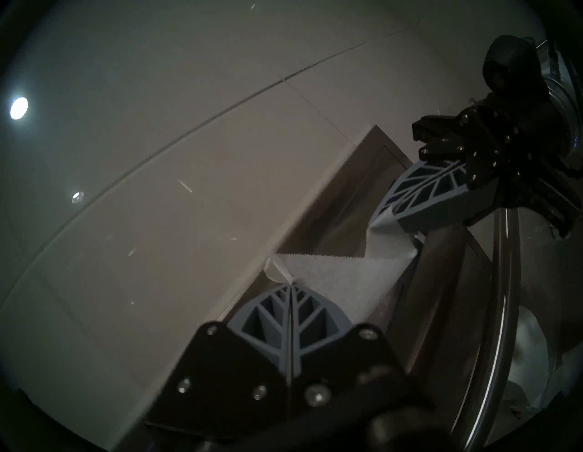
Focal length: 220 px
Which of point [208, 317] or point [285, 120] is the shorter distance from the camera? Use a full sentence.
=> Looking at point [208, 317] and point [285, 120], the camera sits closer to point [208, 317].
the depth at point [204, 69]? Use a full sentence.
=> From where the picture was taken, point [204, 69] is about 20.8 centimeters away.
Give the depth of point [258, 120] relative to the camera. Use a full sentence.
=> Relative to the camera, point [258, 120] sits at a depth of 21.5 centimeters.
